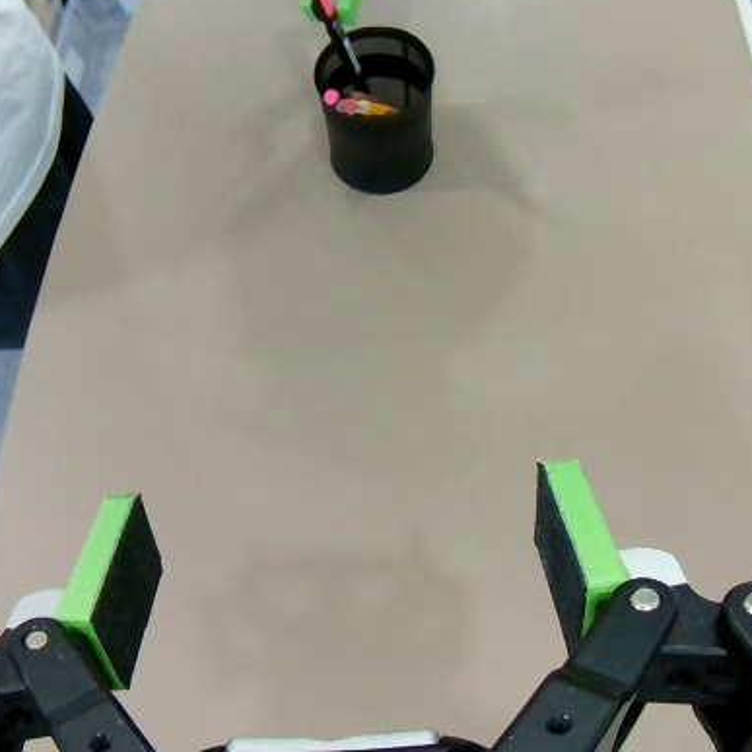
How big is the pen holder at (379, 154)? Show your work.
True size ≈ 12.4 cm
Edges: (375, 28), (375, 193)
Apparent size = 193 − 28 = 165 px
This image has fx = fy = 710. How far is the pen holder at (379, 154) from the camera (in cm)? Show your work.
Distance = focal length × true size ÷ apparent size = 710 × 12.4 ÷ 165 = 53.4 cm
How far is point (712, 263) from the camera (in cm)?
49.0
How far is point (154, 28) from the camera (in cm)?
63.4
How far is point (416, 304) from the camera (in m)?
0.503
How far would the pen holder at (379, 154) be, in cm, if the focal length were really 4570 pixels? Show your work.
Distance = focal length × true size ÷ apparent size = 4570 × 12.4 ÷ 165 = 343.4 cm
